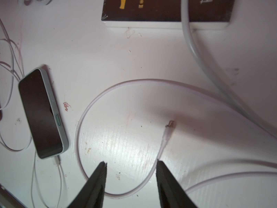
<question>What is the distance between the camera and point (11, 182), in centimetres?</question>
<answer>25.1</answer>
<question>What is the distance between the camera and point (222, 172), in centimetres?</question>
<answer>13.6</answer>
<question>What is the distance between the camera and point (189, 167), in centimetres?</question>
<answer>14.5</answer>
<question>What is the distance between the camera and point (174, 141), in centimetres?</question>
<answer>14.7</answer>
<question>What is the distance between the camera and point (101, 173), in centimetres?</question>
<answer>8.0</answer>
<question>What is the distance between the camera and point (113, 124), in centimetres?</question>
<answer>16.9</answer>
